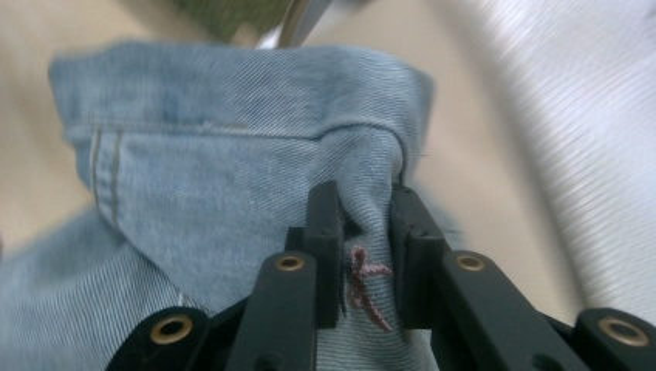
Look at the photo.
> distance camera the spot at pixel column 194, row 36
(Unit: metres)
0.304 m
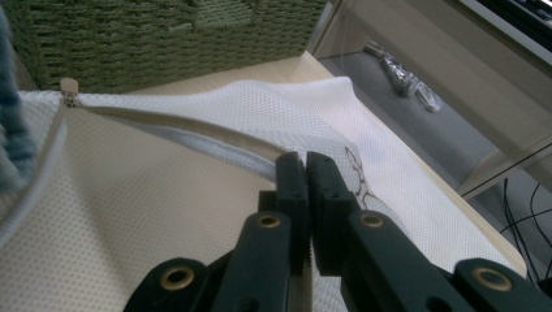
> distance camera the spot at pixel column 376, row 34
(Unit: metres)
1.575 m
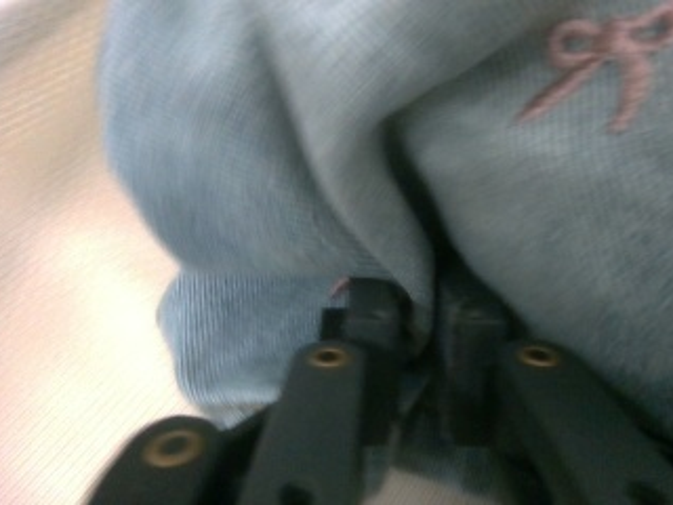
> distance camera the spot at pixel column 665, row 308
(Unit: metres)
0.059 m
